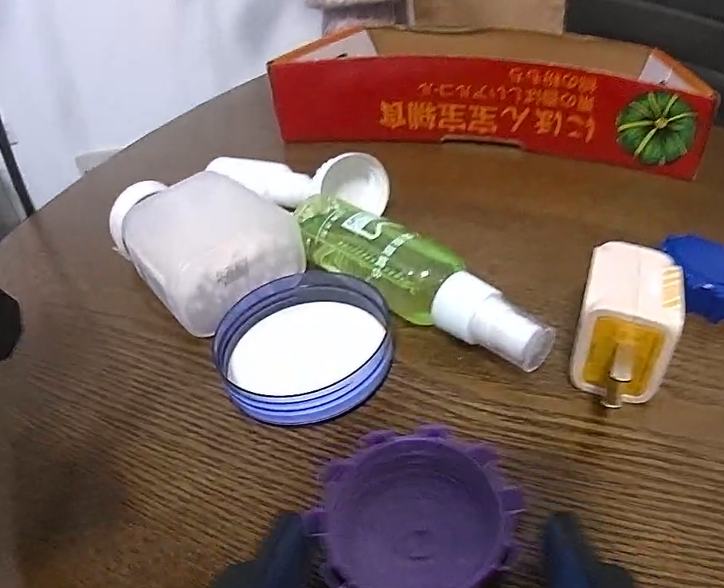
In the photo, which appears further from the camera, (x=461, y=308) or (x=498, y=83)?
(x=498, y=83)

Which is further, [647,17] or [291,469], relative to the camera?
[647,17]

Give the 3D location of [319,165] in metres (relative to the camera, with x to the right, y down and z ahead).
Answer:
(-0.031, -0.092, 0.340)

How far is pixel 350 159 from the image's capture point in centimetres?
24.2

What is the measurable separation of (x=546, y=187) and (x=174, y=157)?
319 mm

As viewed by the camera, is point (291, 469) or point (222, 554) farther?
point (291, 469)

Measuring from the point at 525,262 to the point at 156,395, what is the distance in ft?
0.564

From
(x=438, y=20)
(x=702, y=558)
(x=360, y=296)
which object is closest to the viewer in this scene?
(x=702, y=558)

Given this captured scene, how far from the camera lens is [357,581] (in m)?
0.098

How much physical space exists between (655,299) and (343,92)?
277 millimetres

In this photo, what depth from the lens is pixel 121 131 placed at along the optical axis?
3.325 ft

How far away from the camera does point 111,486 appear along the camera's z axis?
149 millimetres

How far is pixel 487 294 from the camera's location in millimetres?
164

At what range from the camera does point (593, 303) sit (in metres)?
0.139

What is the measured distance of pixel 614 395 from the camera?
0.142 m

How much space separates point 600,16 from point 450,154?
0.997ft

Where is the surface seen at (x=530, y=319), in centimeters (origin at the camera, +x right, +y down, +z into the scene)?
(5.6, 0.7, 15.6)

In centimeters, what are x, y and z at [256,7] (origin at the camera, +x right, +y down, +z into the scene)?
(-18.9, -48.8, 71.2)

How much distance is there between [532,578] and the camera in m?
0.108

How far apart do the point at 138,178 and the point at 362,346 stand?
1.034ft

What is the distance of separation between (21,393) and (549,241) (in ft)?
0.900

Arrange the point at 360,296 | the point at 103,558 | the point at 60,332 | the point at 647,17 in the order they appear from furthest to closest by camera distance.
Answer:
the point at 647,17 > the point at 60,332 > the point at 360,296 > the point at 103,558

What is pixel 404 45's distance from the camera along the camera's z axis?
507 millimetres
